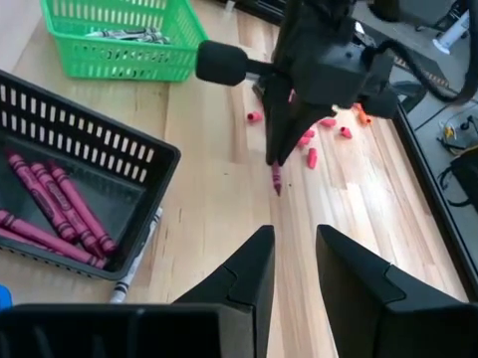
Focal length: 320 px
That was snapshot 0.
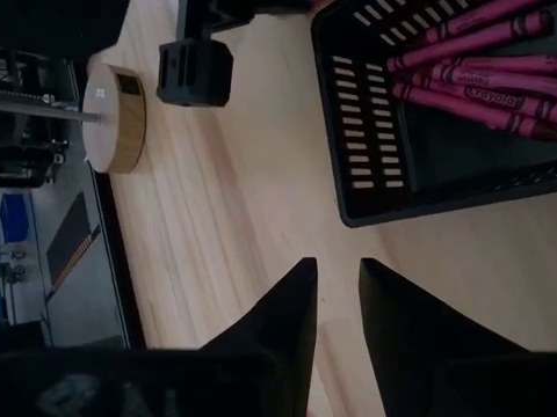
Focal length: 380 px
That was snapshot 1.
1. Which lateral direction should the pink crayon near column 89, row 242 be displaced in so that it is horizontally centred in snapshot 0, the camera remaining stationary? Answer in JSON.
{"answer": "right"}
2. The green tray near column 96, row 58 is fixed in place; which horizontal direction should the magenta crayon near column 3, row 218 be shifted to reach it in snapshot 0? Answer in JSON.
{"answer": "right"}
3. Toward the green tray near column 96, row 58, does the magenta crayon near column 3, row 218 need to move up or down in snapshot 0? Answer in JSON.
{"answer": "up"}
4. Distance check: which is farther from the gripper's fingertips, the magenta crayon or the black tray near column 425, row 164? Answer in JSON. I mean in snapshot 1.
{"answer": "magenta crayon"}
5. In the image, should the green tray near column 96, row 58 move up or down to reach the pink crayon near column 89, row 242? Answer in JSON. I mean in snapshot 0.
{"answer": "down"}
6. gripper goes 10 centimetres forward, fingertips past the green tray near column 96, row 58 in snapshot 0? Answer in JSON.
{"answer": false}
